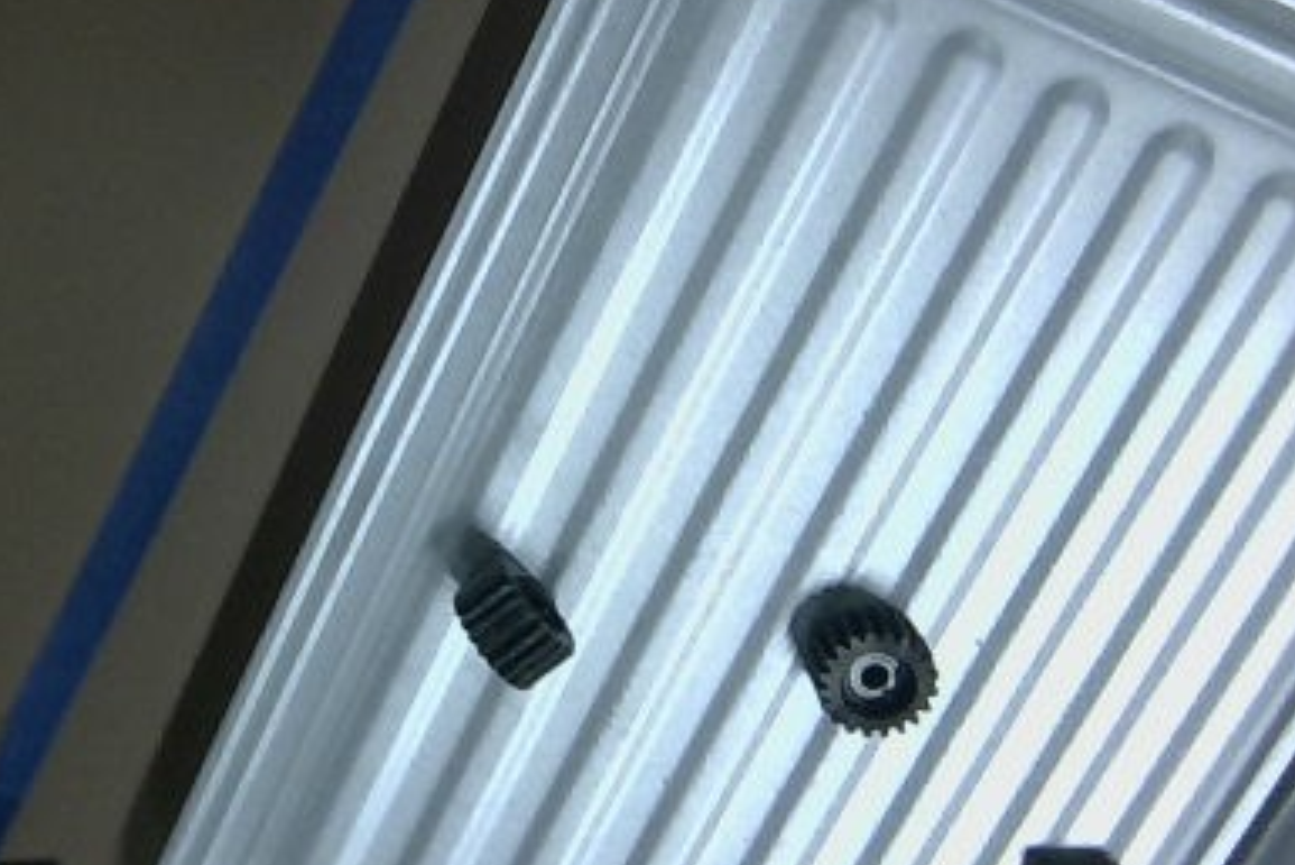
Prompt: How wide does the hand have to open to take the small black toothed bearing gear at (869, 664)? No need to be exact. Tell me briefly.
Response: Close to 20mm.

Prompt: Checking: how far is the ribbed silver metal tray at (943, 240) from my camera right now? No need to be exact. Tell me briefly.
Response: Somewhere near 274mm.

